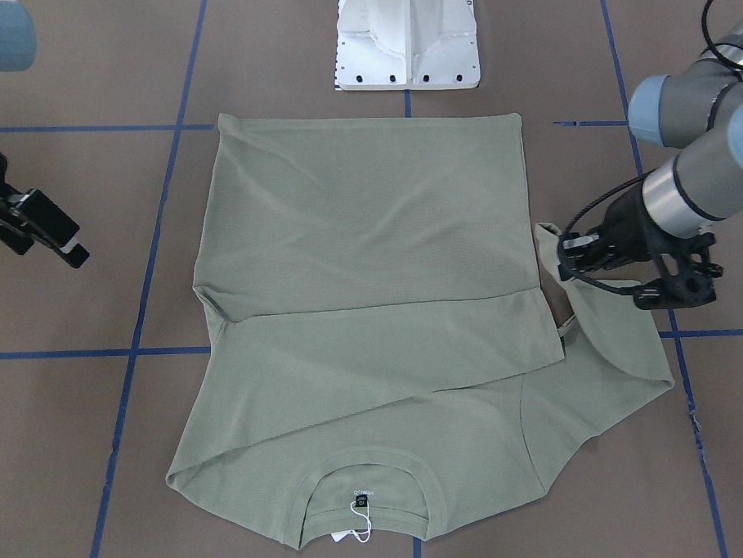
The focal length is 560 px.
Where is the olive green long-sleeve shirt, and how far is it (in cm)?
(387, 361), 81.5 cm
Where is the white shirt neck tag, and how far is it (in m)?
(360, 506), 0.735 m
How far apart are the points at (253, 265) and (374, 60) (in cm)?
44.3
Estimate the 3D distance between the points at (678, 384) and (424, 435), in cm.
37.3
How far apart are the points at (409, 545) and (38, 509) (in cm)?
47.8
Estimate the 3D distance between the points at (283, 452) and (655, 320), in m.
0.573
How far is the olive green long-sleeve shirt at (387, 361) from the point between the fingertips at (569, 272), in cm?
29.0
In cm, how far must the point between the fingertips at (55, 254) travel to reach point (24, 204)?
12.0
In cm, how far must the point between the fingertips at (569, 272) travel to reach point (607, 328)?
17.5
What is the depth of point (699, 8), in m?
1.150
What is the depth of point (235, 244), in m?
0.888
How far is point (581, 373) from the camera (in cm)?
82.2
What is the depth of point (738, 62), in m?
0.605
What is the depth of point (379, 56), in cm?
103.9
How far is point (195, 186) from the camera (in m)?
0.927
